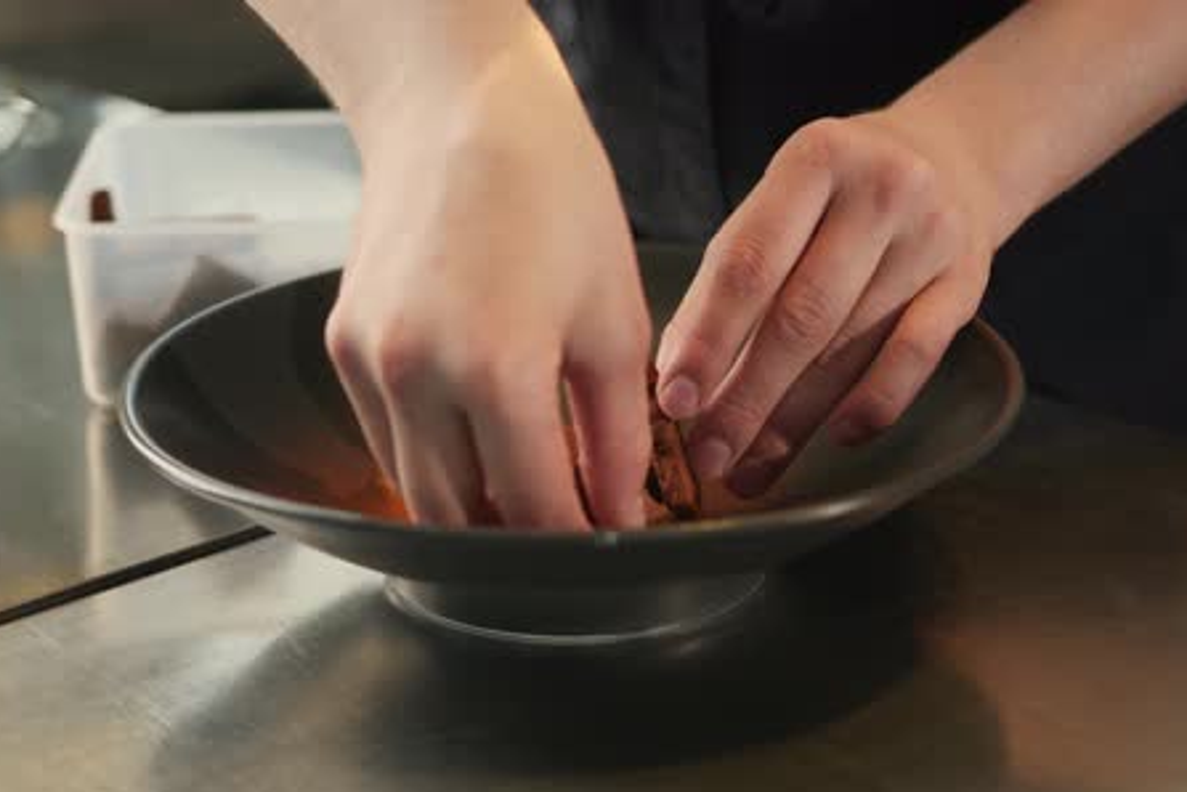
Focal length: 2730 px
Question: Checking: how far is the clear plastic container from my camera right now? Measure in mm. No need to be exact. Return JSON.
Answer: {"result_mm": 963}

